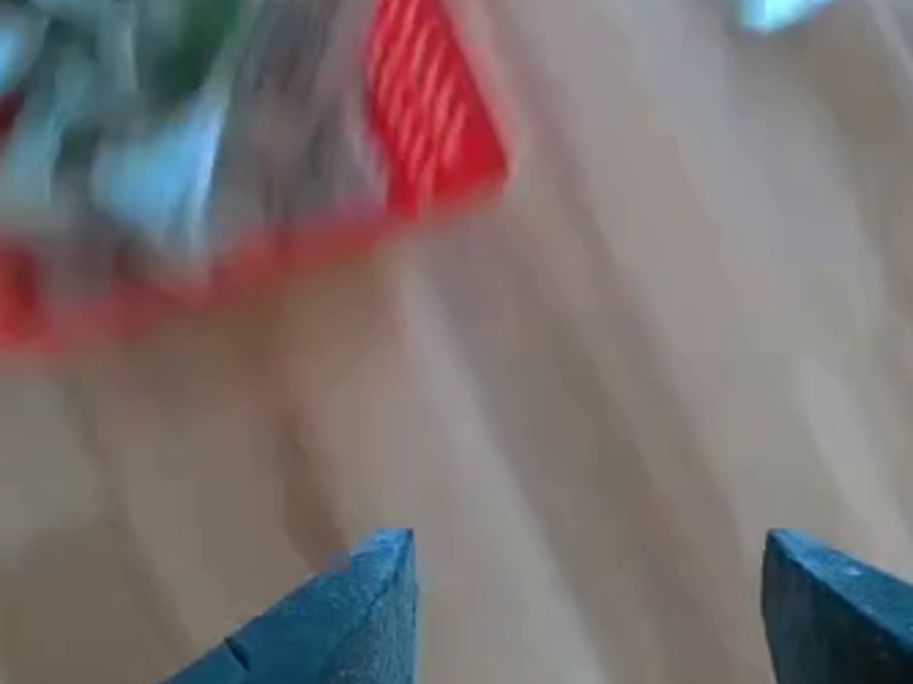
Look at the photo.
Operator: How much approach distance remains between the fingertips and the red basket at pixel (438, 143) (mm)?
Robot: Approx. 134 millimeters.
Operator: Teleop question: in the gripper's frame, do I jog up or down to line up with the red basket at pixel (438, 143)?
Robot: Go up.
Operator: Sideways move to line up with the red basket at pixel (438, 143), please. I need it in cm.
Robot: Close to 3.0 centimeters left.
